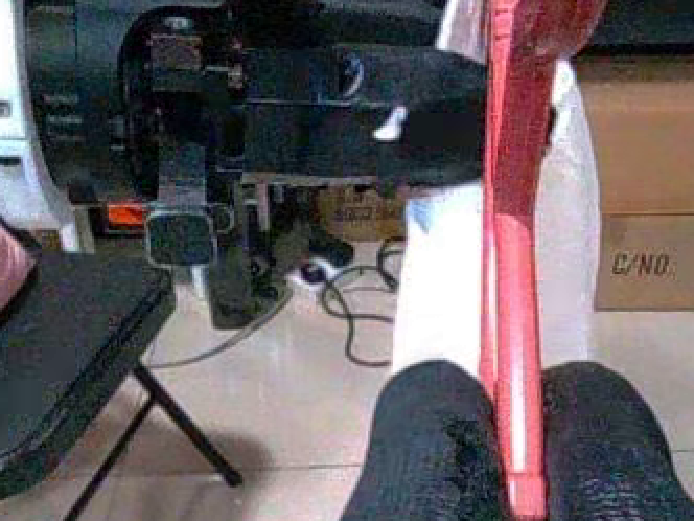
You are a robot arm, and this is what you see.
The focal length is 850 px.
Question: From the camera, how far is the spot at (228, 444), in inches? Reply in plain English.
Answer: The distance from the camera to the spot at (228, 444) is 47.2 in.

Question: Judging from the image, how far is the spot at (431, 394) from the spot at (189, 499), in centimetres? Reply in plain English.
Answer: From the spot at (431, 394) to the spot at (189, 499) it is 111.1 cm.

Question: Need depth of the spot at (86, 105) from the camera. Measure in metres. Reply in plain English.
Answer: Seen from the camera, the spot at (86, 105) lies at a depth of 0.167 m.

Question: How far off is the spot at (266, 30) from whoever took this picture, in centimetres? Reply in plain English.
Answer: In camera coordinates, the spot at (266, 30) has a depth of 16.8 cm.

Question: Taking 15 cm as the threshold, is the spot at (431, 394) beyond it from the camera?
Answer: Nope.

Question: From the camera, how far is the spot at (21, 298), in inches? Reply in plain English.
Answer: The depth of the spot at (21, 298) is 38.2 in.

